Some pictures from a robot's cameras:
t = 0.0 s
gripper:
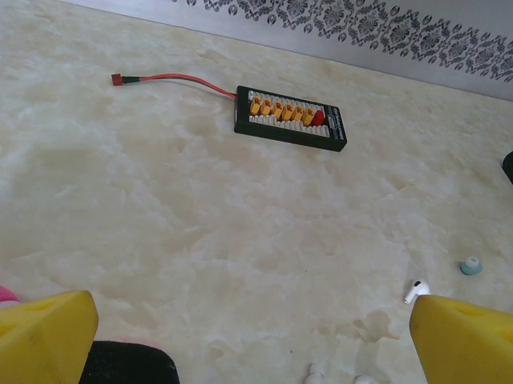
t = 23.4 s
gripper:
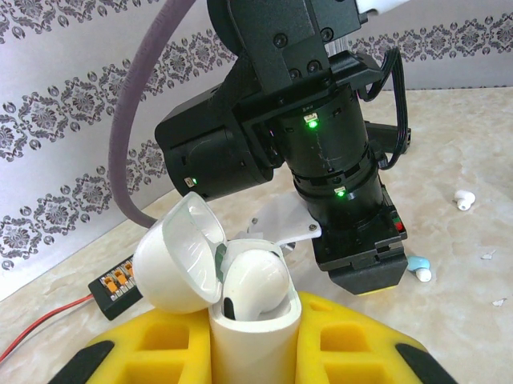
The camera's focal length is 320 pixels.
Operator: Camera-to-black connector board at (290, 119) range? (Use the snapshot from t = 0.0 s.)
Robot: 15.7 inches.
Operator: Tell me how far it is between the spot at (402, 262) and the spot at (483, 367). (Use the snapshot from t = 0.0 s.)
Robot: 11.6 inches.
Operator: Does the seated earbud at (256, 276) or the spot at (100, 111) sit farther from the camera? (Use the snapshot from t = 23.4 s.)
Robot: The spot at (100, 111).
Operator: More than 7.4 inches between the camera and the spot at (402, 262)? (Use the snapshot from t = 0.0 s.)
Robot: Yes.
